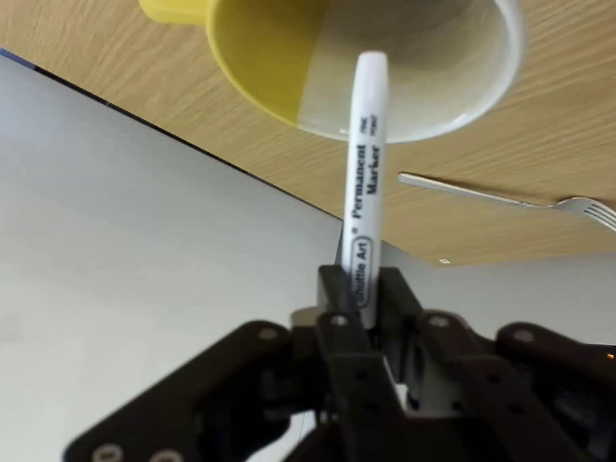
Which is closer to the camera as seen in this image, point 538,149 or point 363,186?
point 363,186

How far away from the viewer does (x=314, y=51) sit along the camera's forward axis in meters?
0.218

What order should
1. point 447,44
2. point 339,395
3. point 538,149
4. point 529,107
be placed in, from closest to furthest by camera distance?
1. point 339,395
2. point 447,44
3. point 529,107
4. point 538,149

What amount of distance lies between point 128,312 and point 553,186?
0.497 meters

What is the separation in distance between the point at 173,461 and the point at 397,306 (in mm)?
80

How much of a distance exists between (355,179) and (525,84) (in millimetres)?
223

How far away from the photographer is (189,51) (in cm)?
34.1

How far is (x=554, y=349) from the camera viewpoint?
0.388ft

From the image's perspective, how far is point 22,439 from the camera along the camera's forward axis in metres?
0.556

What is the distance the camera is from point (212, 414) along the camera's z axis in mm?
95

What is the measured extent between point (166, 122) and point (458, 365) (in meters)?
0.393

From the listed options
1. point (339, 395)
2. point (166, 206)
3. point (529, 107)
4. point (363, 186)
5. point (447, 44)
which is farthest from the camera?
point (166, 206)

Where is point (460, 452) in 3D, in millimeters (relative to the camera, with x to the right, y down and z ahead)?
(26, 38, 88)

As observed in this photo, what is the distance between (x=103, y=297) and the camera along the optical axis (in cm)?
61.4

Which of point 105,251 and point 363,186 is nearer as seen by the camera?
point 363,186

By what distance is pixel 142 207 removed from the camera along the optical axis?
0.645m

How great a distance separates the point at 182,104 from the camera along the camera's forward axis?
1.335ft

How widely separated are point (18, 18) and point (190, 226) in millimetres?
370

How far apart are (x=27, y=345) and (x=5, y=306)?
0.052 m

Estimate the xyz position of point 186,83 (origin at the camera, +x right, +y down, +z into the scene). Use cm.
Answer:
(-9.3, -11.2, 37.9)

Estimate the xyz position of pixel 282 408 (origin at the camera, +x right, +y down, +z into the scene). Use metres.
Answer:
(-0.006, 0.043, 0.122)

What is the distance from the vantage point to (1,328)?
54.9 centimetres

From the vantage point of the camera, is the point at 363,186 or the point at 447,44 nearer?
the point at 363,186
